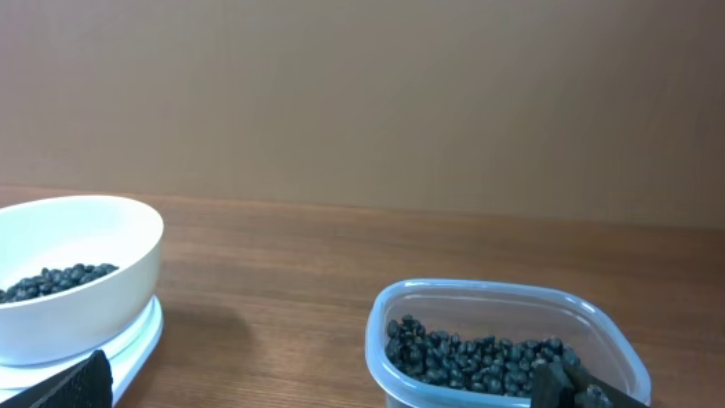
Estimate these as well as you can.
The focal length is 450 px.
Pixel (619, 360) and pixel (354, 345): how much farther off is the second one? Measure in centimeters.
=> by 9.2 centimetres
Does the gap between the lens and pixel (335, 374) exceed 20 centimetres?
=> Yes
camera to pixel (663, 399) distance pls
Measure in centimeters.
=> I'd estimate 34.0 centimetres.
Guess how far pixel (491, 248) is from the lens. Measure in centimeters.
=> The depth is 53.7 centimetres.
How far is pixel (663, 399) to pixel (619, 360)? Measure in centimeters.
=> Straight line: 10.1 centimetres.
